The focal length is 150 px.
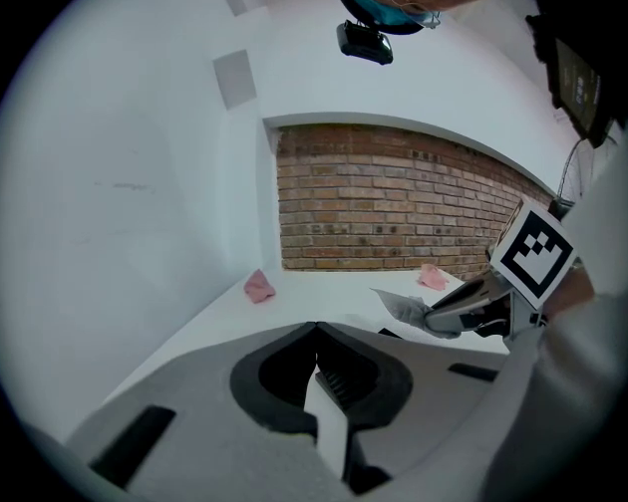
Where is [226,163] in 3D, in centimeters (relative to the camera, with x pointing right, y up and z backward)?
(-35.1, 35.1, -50.6)

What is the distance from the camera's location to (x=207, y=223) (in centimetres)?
45.6

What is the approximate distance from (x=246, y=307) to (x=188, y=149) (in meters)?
0.501

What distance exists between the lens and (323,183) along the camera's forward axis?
703 mm

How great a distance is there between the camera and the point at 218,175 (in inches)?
19.43

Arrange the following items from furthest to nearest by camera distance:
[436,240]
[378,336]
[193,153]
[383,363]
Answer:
[436,240], [193,153], [378,336], [383,363]

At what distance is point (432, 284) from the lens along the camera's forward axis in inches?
15.61

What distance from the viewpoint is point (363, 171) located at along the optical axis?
678 millimetres

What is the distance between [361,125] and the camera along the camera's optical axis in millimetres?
625

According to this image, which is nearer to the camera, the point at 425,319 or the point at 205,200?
the point at 425,319

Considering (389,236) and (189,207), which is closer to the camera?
(189,207)

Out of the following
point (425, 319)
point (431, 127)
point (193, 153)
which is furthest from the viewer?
point (431, 127)

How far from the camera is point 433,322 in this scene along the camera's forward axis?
15.8 cm

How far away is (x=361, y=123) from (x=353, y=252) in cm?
64.8

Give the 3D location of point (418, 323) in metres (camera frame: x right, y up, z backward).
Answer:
(0.150, -0.105, -0.180)

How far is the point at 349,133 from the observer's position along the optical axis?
0.640 meters

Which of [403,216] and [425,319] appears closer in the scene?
[425,319]

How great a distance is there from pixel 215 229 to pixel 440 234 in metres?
1.109

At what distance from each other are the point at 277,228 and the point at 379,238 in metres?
0.526

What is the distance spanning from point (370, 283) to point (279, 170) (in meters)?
0.669

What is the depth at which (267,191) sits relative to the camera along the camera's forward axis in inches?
25.11

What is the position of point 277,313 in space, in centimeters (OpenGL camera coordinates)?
(-8.3, -14.2, -32.4)

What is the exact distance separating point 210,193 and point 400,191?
85.3 centimetres
